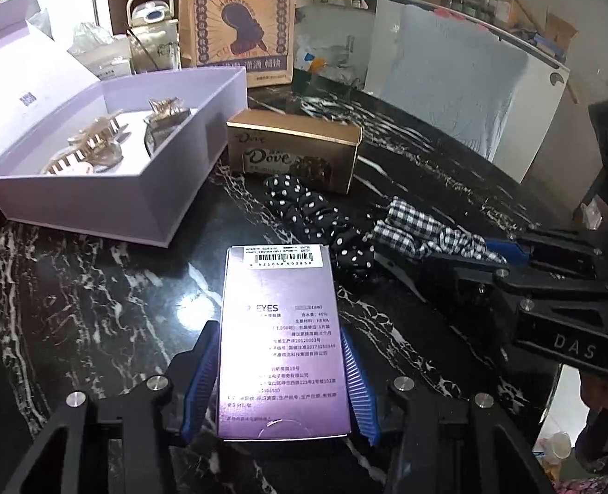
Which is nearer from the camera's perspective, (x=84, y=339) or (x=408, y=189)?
(x=84, y=339)

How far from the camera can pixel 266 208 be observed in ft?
0.672

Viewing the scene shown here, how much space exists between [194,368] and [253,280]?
0.052m

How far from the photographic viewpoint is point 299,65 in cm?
187.1

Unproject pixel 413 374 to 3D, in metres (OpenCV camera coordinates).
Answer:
(0.061, 0.068, 0.135)

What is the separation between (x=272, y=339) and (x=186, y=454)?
7.3 centimetres

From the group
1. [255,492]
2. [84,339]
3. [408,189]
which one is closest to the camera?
[255,492]

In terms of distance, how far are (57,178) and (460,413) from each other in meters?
0.240

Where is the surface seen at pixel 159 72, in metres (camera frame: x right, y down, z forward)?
(-0.174, -0.222, 0.274)

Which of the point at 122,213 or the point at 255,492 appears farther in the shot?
the point at 122,213

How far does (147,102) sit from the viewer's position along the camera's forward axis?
0.989 ft

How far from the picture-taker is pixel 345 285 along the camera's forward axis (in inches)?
6.61

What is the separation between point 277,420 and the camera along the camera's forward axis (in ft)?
0.290

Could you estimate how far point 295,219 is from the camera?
0.181 metres

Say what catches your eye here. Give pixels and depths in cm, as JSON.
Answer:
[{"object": "purple box", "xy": [280, 339], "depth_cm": 10.9}]

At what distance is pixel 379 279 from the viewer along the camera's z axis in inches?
6.80

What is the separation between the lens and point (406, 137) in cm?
30.6

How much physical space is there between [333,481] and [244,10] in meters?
0.471
